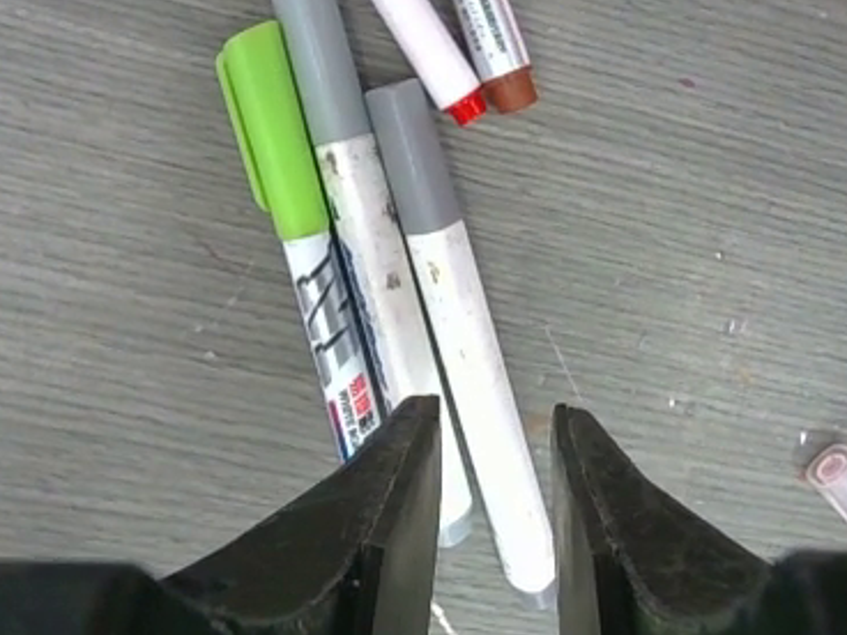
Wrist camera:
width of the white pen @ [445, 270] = 12 millimeters
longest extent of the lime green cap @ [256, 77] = 40 millimeters
